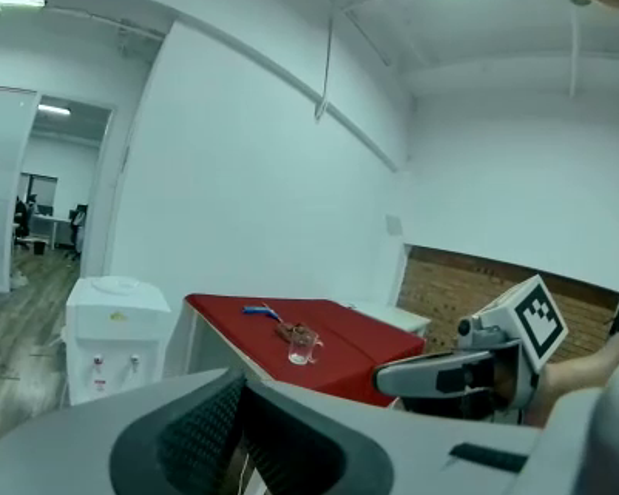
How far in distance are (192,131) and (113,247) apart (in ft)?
2.14

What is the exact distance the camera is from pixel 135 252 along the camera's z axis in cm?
82.8

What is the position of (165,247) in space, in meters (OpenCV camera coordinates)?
(-0.646, -0.011, 0.931)

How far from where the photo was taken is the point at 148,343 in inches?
20.99

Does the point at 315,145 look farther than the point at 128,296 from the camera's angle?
Yes

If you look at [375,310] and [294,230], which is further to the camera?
[375,310]

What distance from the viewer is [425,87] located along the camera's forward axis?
2309 millimetres

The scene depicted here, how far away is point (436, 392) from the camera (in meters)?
0.17

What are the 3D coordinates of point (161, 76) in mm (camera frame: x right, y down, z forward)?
(-616, -822, 814)

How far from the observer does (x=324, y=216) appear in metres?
1.69

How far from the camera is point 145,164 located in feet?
2.71

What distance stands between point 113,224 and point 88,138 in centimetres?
483.4

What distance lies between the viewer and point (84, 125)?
287.5 cm

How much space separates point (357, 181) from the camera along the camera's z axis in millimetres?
1931

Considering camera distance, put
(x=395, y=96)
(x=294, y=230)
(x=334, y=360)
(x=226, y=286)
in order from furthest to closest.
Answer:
(x=395, y=96), (x=294, y=230), (x=226, y=286), (x=334, y=360)

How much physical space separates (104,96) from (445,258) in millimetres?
4050

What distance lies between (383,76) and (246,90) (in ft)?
5.31

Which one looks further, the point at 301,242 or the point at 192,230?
the point at 301,242

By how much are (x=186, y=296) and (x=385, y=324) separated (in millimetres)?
1180

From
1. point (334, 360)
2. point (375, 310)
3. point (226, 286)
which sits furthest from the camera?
point (375, 310)

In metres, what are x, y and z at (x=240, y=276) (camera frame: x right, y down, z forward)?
(-0.378, 0.161, 1.242)

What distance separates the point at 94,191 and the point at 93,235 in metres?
0.50

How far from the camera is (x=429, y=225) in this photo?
2324 millimetres
